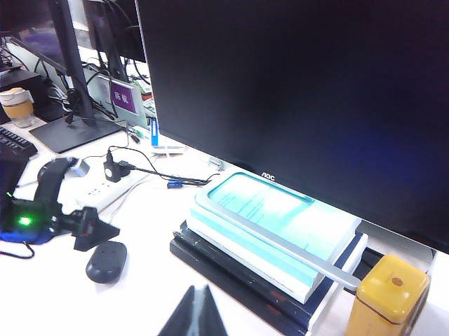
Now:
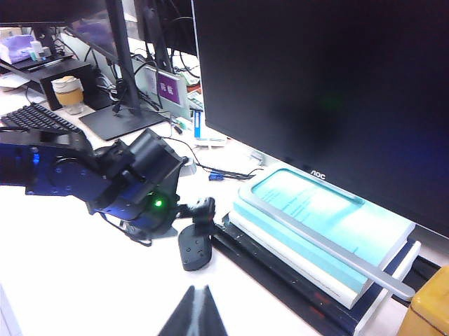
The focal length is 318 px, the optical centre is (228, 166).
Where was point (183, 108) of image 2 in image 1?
[139, 117]
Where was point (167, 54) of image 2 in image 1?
[120, 63]
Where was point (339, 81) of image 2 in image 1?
[279, 87]
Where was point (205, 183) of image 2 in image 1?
[163, 191]
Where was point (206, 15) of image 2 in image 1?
[152, 24]
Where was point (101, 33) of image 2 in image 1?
[51, 42]
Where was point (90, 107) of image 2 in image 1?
[42, 119]
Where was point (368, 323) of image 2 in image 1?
[322, 315]
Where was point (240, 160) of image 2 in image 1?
[199, 166]
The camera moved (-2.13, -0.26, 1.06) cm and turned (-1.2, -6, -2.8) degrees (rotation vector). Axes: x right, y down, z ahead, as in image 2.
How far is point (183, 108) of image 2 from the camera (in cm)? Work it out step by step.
In image 1: (139, 117)
Lens distortion: small
With the camera's turn undone = (139, 117) rotated by (1.2, 6, 2.8) degrees = (176, 108)
Parallax in x = 176 - 183 = -7 px, too small to triangulate
Depth by eye ~ 101.6 cm
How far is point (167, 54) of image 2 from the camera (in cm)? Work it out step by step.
In image 1: (120, 63)
Lens distortion: small
With the camera's turn undone = (120, 63) rotated by (1.2, 6, 2.8) degrees = (161, 54)
Parallax in x = 161 - 167 = -6 px, too small to triangulate
Depth by eye ~ 106.1 cm
